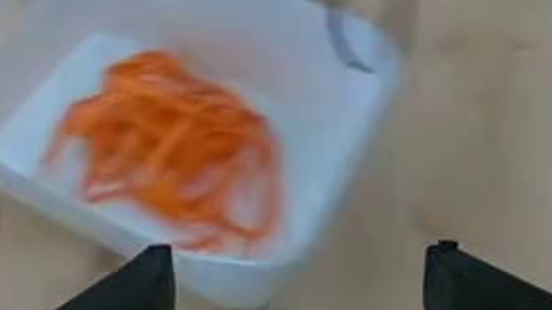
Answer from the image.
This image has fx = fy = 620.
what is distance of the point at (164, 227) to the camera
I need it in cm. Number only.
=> 30.9
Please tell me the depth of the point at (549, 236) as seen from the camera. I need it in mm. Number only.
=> 337
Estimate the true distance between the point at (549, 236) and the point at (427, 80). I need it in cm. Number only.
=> 11.6
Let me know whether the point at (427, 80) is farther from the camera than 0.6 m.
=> no
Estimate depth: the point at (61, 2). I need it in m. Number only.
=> 0.346
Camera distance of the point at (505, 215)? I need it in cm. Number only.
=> 34.1
